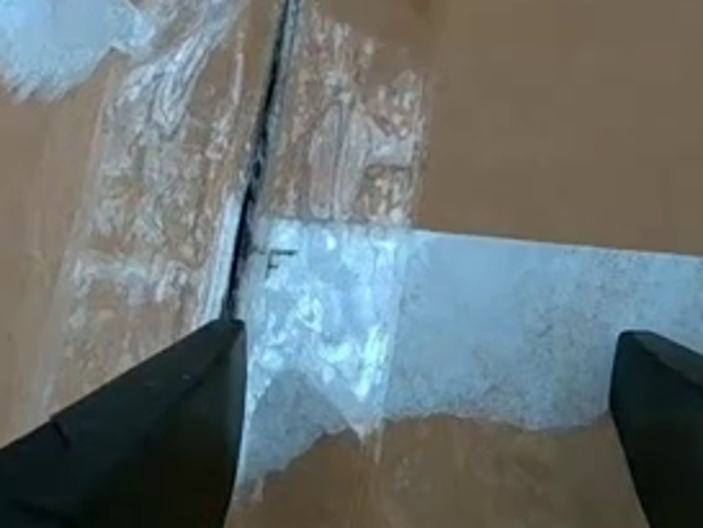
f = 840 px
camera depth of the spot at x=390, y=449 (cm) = 12
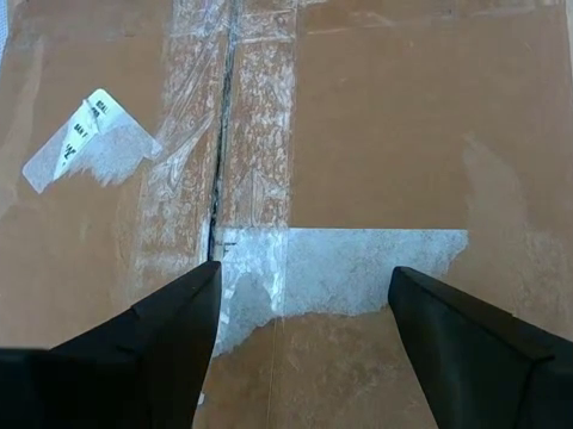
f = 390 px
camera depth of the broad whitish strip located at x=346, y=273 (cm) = 12
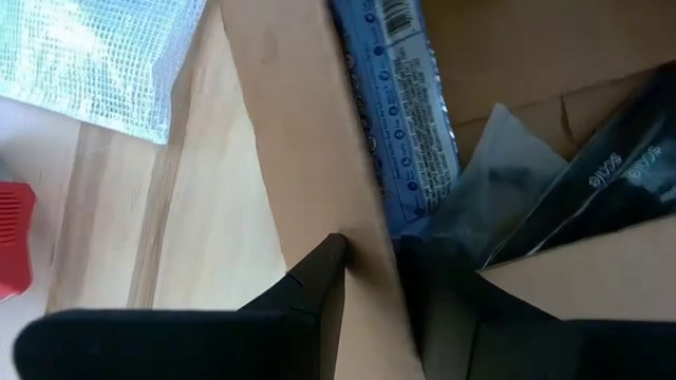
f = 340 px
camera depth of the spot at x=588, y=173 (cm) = 16
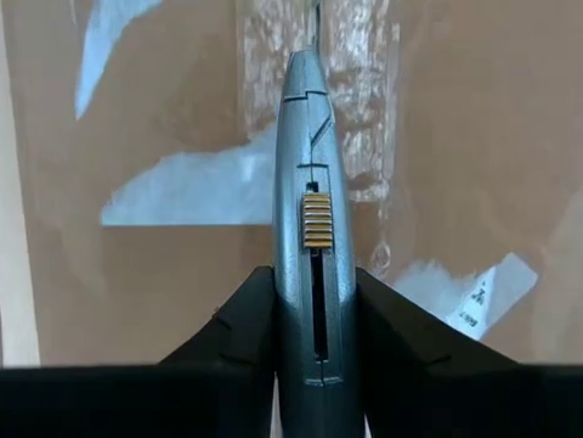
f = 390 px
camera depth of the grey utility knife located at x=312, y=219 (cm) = 9
